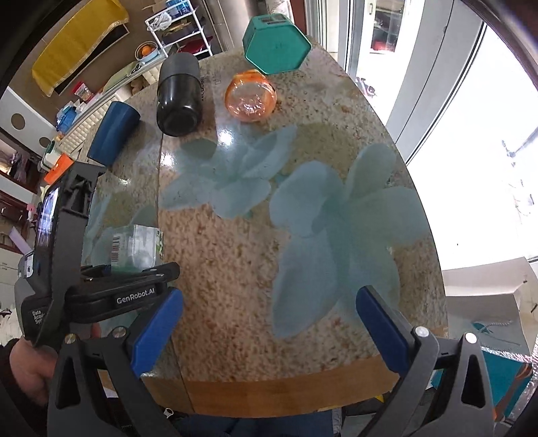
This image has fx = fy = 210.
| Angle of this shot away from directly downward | 19 degrees |
